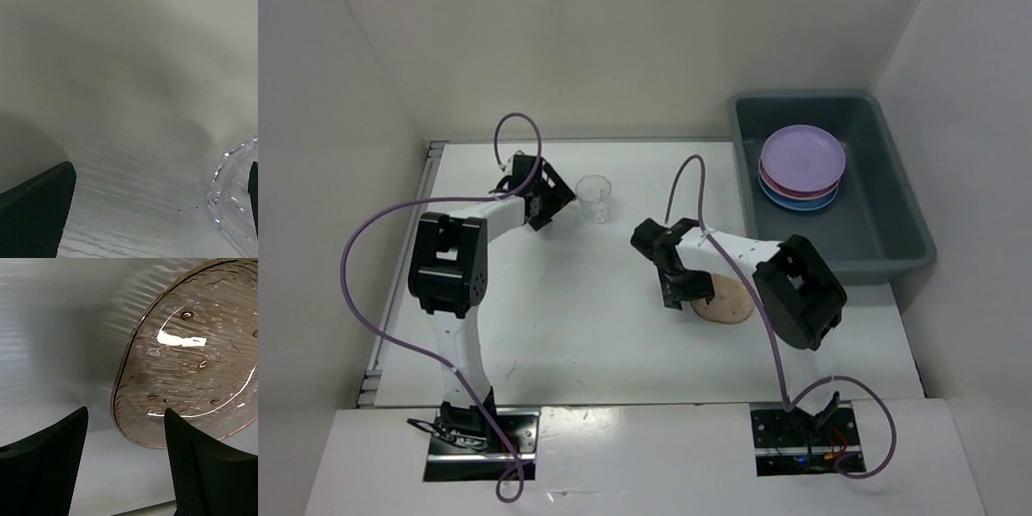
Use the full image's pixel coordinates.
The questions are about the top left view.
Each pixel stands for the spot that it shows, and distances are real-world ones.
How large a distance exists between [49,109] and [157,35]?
57 millimetres

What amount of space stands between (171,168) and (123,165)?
26mm

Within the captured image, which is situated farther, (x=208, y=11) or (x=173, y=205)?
(x=173, y=205)

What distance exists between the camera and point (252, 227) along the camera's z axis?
0.208m

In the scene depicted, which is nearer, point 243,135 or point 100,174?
point 100,174

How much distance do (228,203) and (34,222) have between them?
12.1 cm

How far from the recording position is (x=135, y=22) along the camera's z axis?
14.6cm

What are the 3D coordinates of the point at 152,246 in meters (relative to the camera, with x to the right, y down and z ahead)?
(0.013, 0.063, 0.181)

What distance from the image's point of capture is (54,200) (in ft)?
0.420

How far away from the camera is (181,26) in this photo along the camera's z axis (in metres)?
0.155

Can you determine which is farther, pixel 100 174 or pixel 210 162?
pixel 210 162

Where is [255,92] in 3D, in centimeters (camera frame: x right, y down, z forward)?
(7.0, -2.0, 18.1)

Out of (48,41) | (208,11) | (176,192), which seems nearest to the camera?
(48,41)

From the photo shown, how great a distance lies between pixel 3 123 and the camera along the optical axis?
13.8 centimetres

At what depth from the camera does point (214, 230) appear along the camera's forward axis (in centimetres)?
19.6

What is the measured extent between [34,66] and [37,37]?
1.1 centimetres

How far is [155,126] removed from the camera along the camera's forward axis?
0.535 feet

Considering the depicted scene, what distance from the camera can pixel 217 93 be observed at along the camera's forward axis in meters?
0.172

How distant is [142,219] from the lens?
6.86 inches

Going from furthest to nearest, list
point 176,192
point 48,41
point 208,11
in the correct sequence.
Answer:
point 176,192
point 208,11
point 48,41

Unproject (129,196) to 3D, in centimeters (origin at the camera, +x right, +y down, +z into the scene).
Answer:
(0.0, 3.3, 16.8)

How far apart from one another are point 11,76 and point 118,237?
0.091 meters

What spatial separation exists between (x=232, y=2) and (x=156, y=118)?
0.068m
